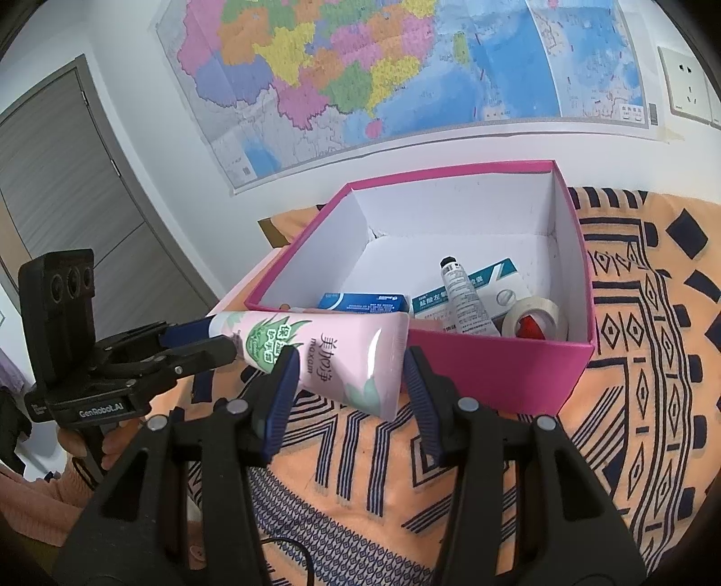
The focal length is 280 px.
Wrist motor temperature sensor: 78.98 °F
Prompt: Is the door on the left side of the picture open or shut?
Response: The door is shut.

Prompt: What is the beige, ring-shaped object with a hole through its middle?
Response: It is a roll of tape.

Prompt: Do you think the open pink box @ (495, 365) or point (421, 151) is closer to the camera?
Response: Measured from the camera, the closer of the open pink box @ (495, 365) and point (421, 151) is the open pink box @ (495, 365).

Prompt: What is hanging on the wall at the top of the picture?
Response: a colorful map

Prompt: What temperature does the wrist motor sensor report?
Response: 78.98 °F

